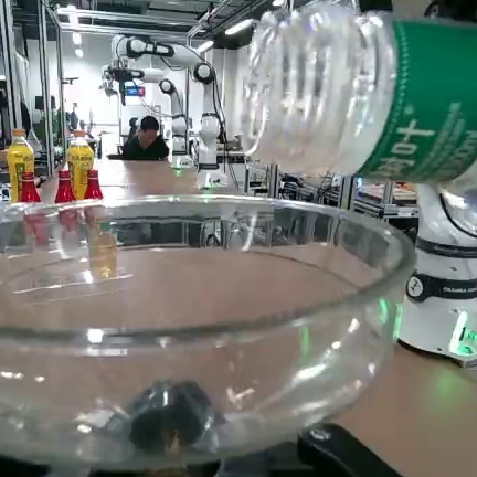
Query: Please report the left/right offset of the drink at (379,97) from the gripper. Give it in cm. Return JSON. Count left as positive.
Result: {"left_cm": -7.7}
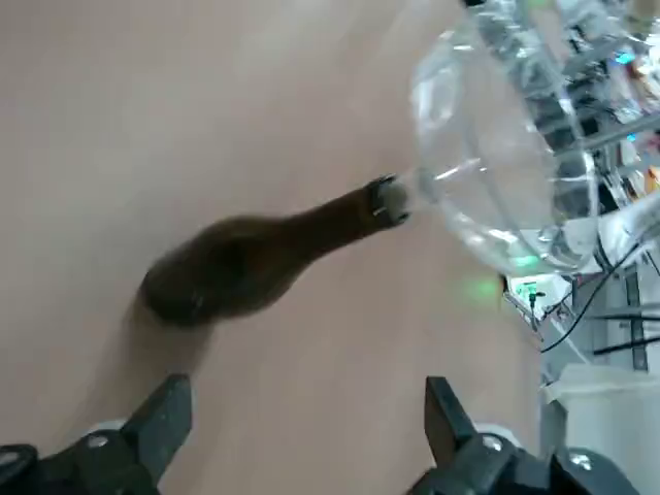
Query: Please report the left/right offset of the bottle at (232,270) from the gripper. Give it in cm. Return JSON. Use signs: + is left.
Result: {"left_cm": 7.0}
